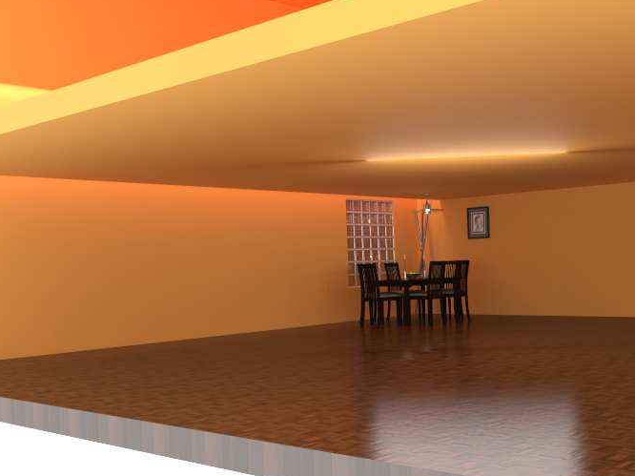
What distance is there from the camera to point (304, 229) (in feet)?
36.8

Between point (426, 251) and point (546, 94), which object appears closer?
point (546, 94)

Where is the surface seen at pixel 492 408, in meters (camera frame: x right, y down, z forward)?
(0.93, 0.91, 4.47)

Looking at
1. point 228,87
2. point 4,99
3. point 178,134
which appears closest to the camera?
point 228,87

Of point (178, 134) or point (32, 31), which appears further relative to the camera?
point (32, 31)

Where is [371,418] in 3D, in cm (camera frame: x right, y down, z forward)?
(28, 93, 431)

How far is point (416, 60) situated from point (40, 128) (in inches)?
103

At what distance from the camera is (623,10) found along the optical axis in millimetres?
3234

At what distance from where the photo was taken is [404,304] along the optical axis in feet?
35.0

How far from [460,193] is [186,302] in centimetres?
416

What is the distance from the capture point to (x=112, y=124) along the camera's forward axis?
5288 mm

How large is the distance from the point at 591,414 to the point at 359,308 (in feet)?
25.6

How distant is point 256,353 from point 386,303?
4.87m

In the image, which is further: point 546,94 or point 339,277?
point 339,277

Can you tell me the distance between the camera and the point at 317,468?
3592 millimetres

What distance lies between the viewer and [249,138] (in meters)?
6.07

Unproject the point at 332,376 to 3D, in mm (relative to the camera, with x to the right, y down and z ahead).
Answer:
(106, 989, 6004)

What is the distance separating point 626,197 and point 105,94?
26.3 feet

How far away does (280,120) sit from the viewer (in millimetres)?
5371

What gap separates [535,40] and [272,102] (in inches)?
64.6

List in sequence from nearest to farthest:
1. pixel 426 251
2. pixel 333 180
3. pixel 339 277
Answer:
pixel 333 180 < pixel 339 277 < pixel 426 251

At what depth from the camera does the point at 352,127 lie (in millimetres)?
5729

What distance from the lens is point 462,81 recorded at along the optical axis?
4.40 metres
